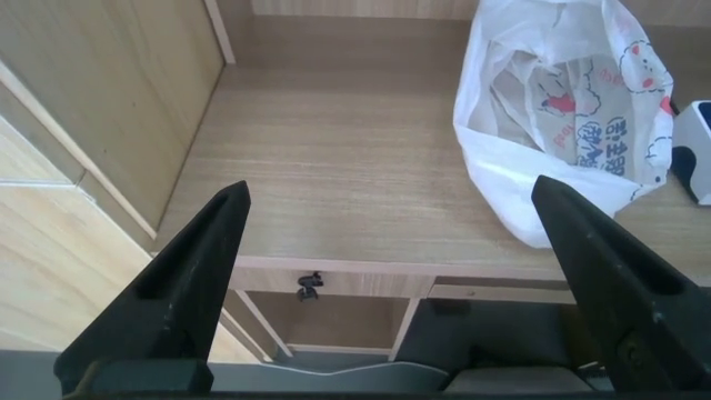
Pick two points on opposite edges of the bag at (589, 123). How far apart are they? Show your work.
Actual span ≈ 24.0 cm
Opposite edges: (454, 123), (672, 123)
Apparent span = 672 - 454 = 218 px
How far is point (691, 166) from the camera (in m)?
0.43
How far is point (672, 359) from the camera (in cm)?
7.1
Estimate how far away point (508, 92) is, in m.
0.53
